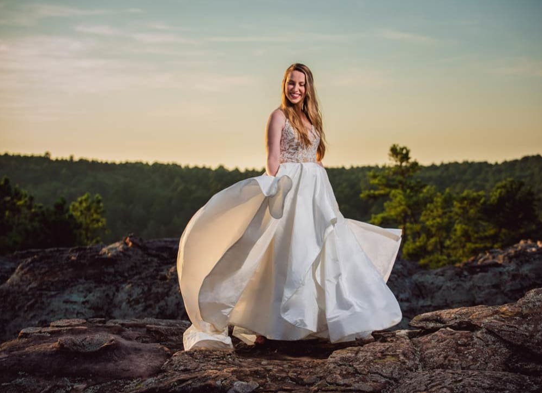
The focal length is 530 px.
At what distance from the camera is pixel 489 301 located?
7153 mm

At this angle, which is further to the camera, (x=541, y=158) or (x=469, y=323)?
(x=541, y=158)

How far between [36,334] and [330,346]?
285 centimetres

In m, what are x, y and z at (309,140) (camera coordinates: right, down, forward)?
(0.38, -0.55, 5.16)

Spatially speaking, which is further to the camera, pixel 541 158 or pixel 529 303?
pixel 541 158

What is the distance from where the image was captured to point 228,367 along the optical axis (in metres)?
3.97

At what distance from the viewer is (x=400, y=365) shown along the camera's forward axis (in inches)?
152

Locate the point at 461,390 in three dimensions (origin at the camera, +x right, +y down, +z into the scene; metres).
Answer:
(1.15, 1.17, 3.16)

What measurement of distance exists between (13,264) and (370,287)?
19.9ft

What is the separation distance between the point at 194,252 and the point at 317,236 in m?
1.17

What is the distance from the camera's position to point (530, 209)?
2874cm

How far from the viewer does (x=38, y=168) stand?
56588mm

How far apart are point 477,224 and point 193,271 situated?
94.0ft

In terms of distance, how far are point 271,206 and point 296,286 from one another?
74 centimetres

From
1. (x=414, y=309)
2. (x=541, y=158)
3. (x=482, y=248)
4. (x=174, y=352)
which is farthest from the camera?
(x=541, y=158)

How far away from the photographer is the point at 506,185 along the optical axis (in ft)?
97.3

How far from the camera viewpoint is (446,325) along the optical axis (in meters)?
4.60

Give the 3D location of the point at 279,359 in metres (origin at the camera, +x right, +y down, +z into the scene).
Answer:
(0.08, 1.37, 4.40)

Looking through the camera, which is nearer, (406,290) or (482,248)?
(406,290)

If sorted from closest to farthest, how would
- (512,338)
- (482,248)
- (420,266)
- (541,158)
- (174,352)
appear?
(512,338) → (174,352) → (420,266) → (482,248) → (541,158)

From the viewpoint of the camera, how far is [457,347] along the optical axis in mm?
4034

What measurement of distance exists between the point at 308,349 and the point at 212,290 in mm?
1011

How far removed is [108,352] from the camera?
15.0ft
